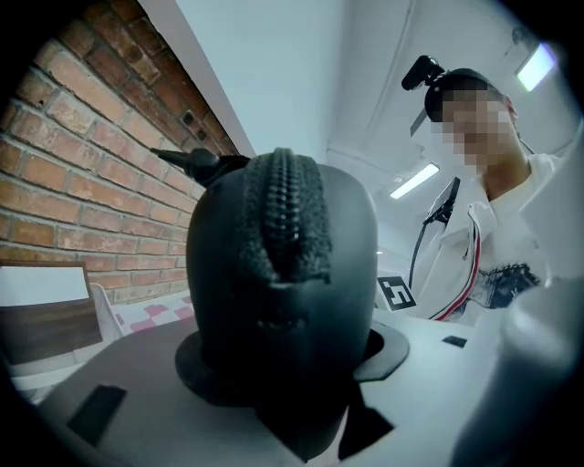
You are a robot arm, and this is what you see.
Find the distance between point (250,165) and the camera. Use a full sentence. Point (250,165) appears at a camera distance of 5.5 cm.
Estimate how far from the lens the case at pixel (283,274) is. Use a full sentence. The distance between the lens and the case at pixel (283,274) is 4.8 cm.
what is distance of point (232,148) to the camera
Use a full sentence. From the viewpoint of this photo, point (232,148) is 51.0 cm away.
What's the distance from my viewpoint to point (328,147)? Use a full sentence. The depth at point (328,147) is 189.4 cm.
